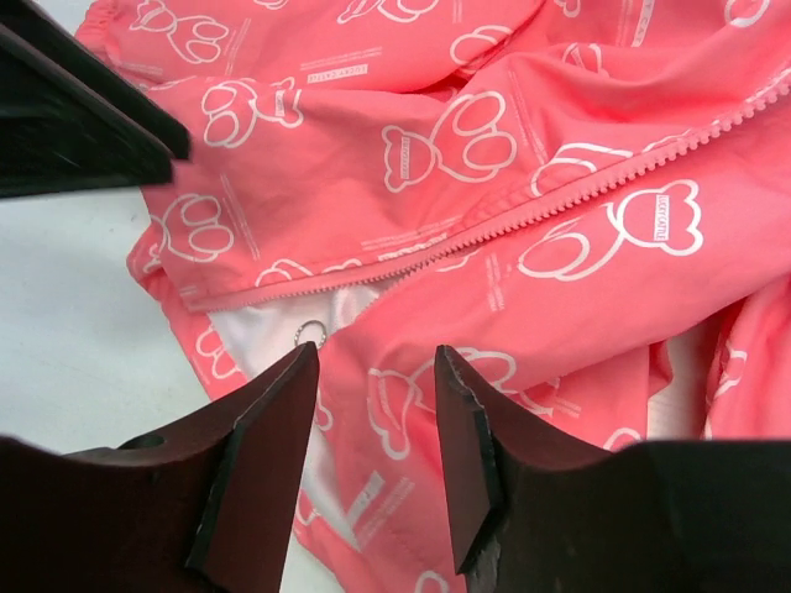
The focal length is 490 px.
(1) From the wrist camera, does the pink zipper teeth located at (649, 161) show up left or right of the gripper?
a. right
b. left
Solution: a. right
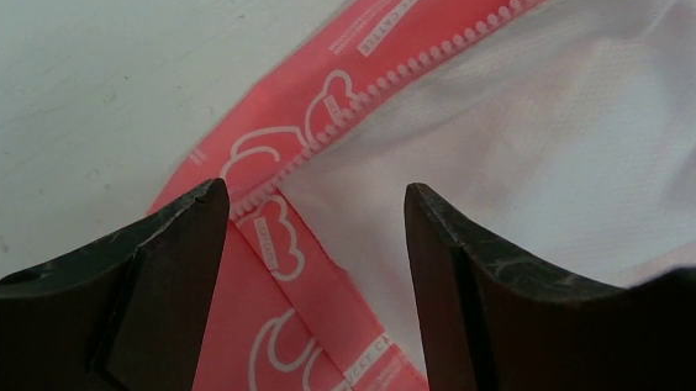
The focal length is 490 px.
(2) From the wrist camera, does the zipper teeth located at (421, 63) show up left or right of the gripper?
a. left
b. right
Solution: b. right
